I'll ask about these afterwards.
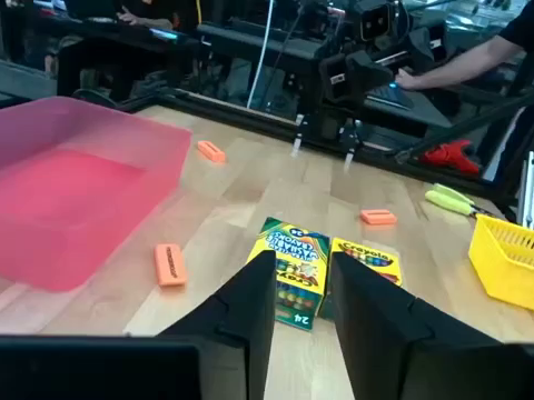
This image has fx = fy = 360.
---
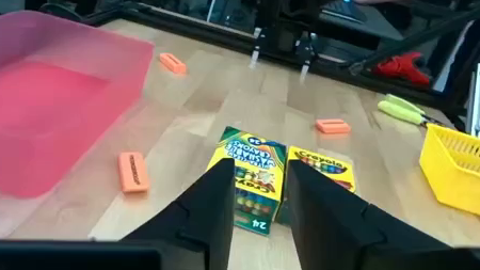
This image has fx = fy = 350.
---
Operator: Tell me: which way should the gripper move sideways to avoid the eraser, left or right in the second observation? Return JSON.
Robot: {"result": "right"}
